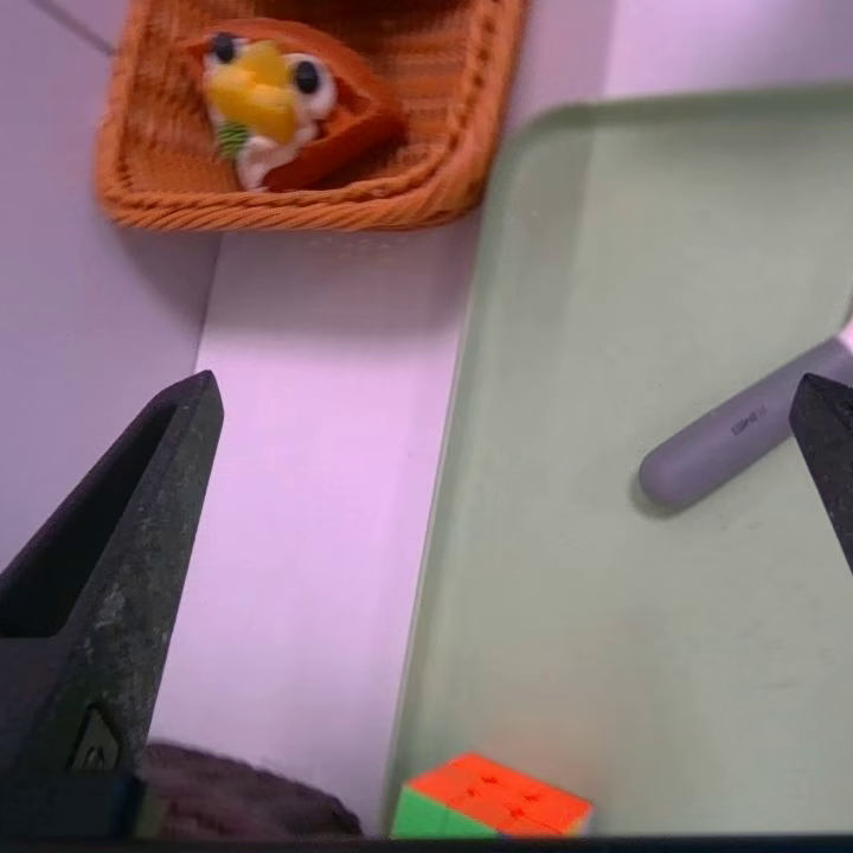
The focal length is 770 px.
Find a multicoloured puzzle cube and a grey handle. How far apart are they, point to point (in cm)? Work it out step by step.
Multicoloured puzzle cube: pixel (474, 801), depth ≈ 26.6 cm
Grey handle: pixel (726, 440), depth ≈ 26.8 cm
Difference across the image ≈ 15.4 cm
Depth difference = 26.8 − 26.6 = 0.2 cm
Total distance = √(difference across the image² + depth difference²) = √(15.4² + 0.2²) = 15.4 cm
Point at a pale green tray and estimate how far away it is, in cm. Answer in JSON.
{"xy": [648, 661], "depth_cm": 28.7}
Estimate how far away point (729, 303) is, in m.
0.296
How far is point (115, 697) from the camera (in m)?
0.079
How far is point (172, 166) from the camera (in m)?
0.366
